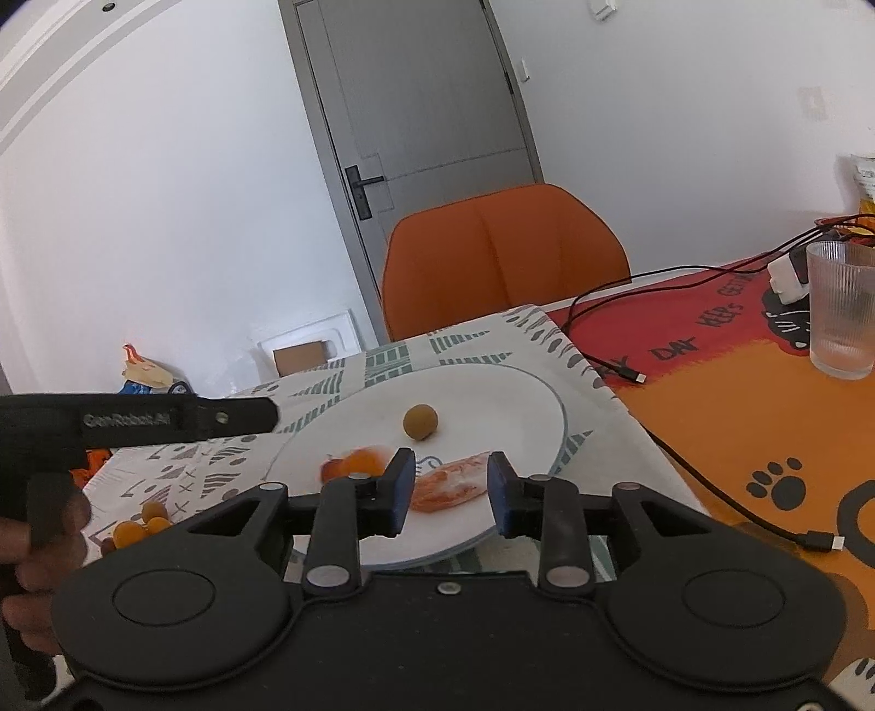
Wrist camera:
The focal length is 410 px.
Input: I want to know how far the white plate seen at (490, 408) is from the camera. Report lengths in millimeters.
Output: 301 mm.
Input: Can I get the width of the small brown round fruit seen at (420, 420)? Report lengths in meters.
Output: 0.028 m.
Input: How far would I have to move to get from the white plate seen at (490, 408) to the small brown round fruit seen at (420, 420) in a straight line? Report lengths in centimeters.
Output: 5.4 cm.
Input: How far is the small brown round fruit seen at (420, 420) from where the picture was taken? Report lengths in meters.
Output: 0.307 m.
